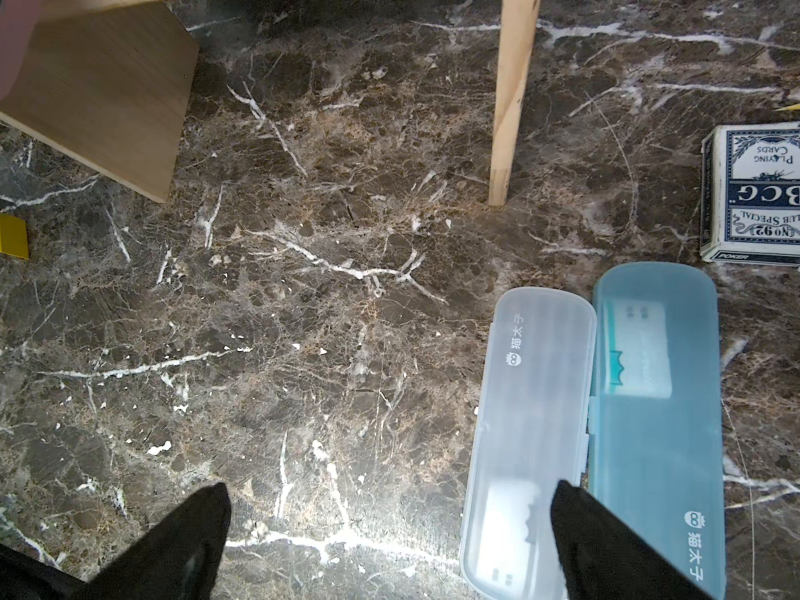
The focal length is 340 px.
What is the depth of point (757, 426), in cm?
23.3
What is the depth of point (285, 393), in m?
0.327
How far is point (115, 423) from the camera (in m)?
0.375
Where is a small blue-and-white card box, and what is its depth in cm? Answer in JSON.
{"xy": [768, 165], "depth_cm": 24.0}
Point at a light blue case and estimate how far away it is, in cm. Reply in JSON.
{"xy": [655, 469], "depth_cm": 23.1}
